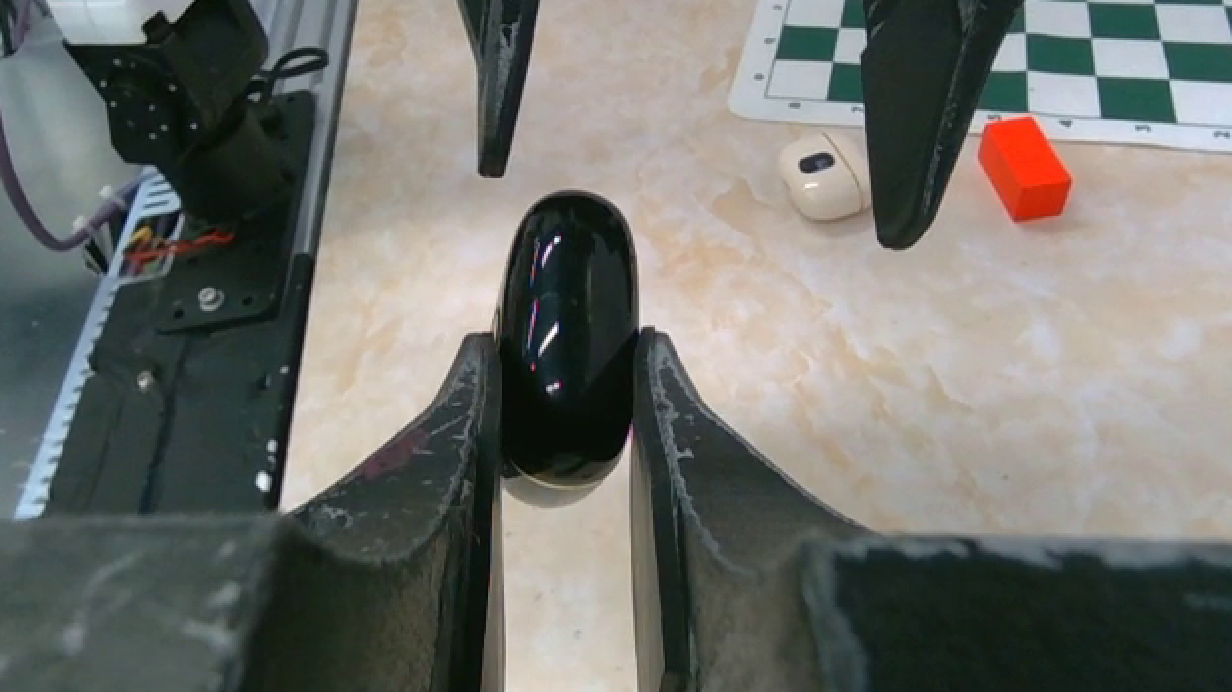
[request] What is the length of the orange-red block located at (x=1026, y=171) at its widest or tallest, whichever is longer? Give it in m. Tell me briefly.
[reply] 0.055 m, roughly.
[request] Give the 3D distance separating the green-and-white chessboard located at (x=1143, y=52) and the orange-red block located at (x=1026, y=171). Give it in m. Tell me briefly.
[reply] Estimated: 0.151 m.
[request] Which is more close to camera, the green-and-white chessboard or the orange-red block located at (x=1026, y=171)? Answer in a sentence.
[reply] The orange-red block is closer.
